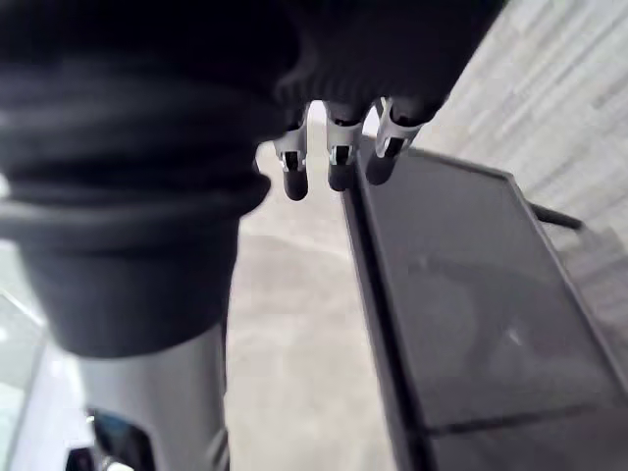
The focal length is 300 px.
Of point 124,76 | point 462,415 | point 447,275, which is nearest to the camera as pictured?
point 124,76

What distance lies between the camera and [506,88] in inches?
32.56

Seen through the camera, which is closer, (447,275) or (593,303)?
(447,275)

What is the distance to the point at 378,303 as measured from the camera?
0.314 m

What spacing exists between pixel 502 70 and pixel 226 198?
1.082m

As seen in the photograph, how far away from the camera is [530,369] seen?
33.4 cm

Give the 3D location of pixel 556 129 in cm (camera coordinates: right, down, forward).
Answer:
(59.5, -27.4, 70.0)

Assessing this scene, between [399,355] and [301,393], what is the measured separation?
318 mm

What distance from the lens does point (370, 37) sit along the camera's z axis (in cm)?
6.3

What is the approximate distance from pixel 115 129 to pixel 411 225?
15.21 inches

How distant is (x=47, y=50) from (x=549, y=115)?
3.171 ft

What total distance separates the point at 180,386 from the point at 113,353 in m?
0.017

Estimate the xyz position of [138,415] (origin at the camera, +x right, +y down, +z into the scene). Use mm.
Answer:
(-39, 40, 70)

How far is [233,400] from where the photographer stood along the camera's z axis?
20.52 inches

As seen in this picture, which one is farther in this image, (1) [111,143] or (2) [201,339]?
(2) [201,339]

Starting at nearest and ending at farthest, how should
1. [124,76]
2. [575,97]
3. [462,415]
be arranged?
[124,76] → [462,415] → [575,97]

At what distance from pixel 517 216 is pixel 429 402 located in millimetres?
370

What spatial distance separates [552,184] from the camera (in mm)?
706

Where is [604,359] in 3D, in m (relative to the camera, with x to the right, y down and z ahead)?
(0.398, 0.152, 0.388)

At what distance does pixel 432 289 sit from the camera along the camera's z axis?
1.140ft

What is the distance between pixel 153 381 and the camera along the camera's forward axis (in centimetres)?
6.9

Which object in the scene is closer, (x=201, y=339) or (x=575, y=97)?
(x=201, y=339)

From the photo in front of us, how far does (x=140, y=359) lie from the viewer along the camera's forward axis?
0.220 feet
